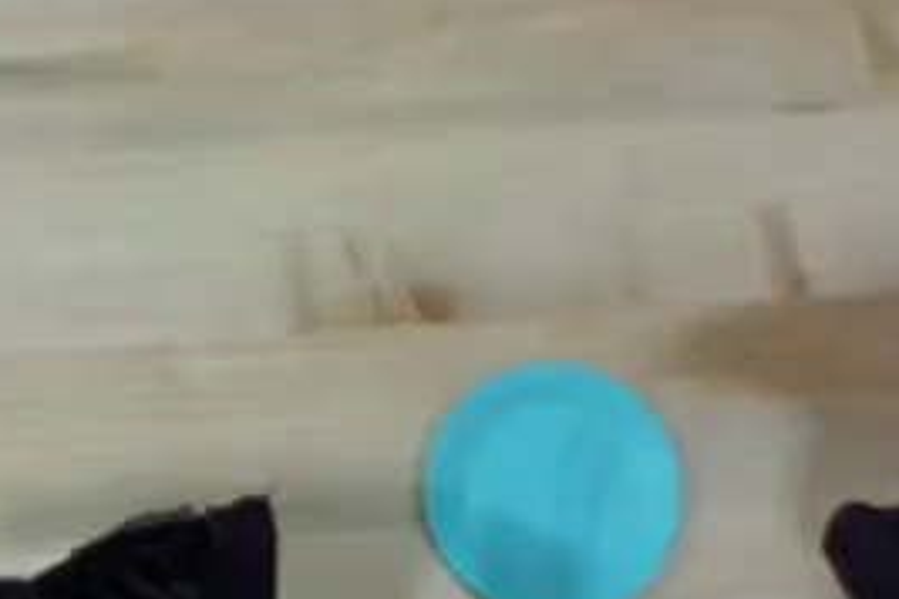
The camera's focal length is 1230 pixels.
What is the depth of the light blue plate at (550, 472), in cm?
55.6
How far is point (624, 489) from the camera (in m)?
0.549
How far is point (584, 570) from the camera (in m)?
0.544
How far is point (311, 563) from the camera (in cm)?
54.3
